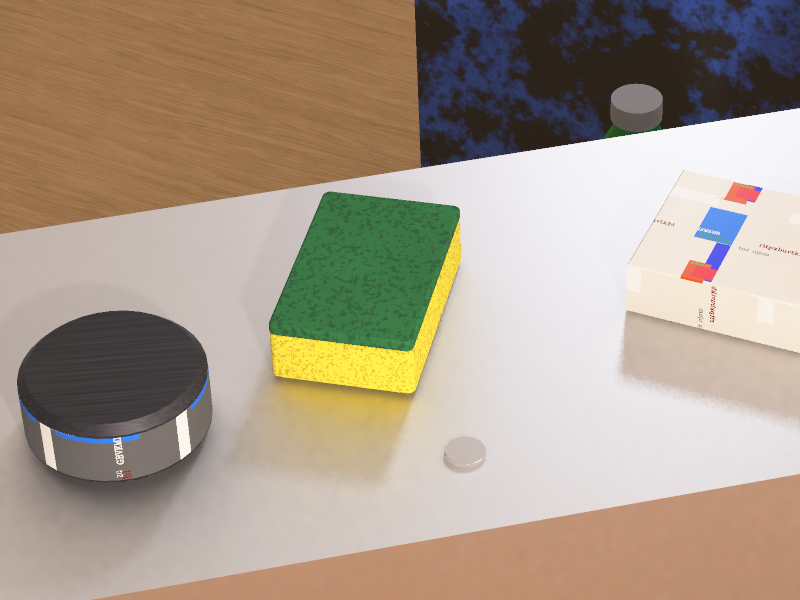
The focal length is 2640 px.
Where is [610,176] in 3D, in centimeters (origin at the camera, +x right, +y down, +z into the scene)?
(10.6, -6.2, 132.8)

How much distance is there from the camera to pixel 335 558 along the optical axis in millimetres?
1128

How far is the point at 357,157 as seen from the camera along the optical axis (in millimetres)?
3180

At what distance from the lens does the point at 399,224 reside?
1251 mm

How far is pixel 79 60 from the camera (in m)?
3.363

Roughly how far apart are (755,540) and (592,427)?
0.088 m

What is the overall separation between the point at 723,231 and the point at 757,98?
67.8 cm

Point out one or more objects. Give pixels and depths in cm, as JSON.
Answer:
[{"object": "can", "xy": [115, 396], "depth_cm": 115.9}, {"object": "sponge", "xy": [366, 292], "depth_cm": 121.3}]

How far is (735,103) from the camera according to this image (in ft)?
6.288

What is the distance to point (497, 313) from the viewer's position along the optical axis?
1248mm

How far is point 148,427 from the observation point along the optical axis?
1.148m

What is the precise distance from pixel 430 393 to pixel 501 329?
0.055 m

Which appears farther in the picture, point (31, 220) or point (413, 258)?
point (31, 220)

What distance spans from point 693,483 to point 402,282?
0.548ft

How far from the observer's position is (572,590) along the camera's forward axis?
3.843 ft

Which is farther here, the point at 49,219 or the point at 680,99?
the point at 49,219

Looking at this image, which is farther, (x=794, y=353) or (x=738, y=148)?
(x=738, y=148)

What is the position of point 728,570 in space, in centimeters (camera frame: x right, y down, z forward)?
(14.7, 12.1, 118.5)
